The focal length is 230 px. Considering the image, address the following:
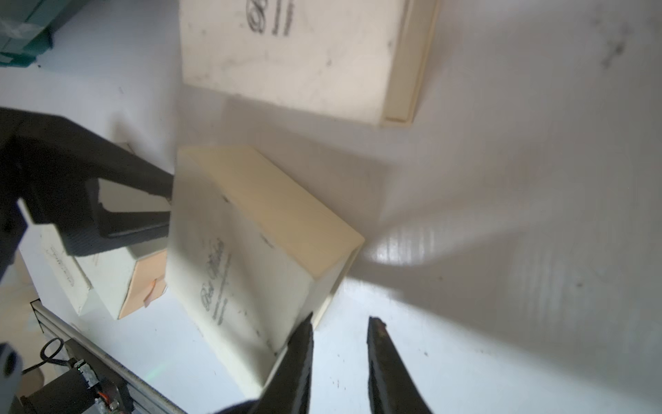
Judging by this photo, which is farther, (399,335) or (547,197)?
(399,335)

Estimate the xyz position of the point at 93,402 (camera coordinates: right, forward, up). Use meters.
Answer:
(-0.393, 0.379, -0.302)

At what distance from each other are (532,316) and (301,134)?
0.107 metres

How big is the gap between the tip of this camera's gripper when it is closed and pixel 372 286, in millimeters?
26

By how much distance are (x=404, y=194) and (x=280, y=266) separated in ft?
0.170

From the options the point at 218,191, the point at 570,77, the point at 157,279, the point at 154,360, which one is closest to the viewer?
the point at 570,77

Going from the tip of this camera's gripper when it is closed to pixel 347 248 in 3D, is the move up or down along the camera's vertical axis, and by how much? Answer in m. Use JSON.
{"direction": "up", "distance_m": 0.035}

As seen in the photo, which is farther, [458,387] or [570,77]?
[458,387]

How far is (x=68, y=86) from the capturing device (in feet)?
0.560

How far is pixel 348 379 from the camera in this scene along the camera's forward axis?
127mm

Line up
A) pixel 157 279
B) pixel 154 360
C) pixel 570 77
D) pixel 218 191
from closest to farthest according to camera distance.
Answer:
pixel 570 77 < pixel 218 191 < pixel 157 279 < pixel 154 360

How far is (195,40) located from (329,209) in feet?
0.244

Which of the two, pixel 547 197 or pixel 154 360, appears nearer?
pixel 547 197

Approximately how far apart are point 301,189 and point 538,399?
0.120 meters

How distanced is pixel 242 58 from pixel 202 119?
0.065m

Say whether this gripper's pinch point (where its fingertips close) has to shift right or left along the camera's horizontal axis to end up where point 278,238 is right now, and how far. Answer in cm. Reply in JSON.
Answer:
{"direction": "left", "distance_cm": 1.9}

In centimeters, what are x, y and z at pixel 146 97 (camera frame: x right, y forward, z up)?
(-11.0, 13.7, 5.9)

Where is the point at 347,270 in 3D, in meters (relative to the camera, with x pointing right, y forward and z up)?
(0.007, 0.108, -0.029)

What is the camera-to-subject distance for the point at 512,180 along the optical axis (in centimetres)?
7.3

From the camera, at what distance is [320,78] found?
6.2 centimetres

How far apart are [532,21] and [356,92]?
2.06 inches

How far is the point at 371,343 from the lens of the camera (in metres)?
0.085

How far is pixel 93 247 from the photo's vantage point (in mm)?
127

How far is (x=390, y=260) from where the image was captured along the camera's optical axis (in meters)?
0.099

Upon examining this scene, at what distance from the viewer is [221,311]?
3.88 inches

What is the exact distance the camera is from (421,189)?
0.086 m

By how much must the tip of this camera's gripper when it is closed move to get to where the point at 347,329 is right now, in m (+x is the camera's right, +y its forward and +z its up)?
(0.007, 0.023, -0.009)
